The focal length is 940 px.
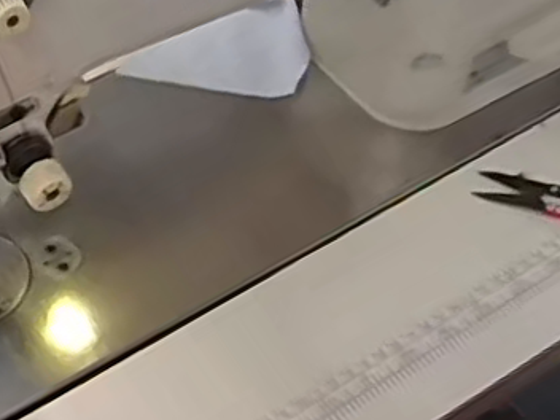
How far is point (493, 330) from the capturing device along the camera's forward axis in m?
0.507

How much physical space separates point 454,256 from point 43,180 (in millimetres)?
270

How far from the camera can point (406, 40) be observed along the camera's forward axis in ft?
1.771

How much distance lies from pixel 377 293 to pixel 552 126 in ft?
0.472

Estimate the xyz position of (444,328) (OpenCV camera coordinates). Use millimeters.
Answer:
(84, 62, 502)

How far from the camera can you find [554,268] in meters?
0.526

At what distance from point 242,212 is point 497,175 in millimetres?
162

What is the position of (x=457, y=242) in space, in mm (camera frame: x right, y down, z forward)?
(100, 19, 559)

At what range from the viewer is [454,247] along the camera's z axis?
560mm

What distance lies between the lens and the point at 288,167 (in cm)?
63.5

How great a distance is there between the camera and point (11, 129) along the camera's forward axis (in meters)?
0.379

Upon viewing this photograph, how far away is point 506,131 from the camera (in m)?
0.587

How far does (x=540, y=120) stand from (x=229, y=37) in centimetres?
19.7

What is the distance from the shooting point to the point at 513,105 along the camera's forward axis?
587 millimetres

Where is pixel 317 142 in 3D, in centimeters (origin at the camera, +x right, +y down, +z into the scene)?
(2.3, -4.4, 62.6)

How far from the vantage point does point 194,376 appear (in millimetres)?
468

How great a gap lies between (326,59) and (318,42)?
0.039 feet

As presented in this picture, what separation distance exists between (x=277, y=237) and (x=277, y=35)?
132 millimetres

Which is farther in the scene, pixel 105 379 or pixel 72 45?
pixel 105 379
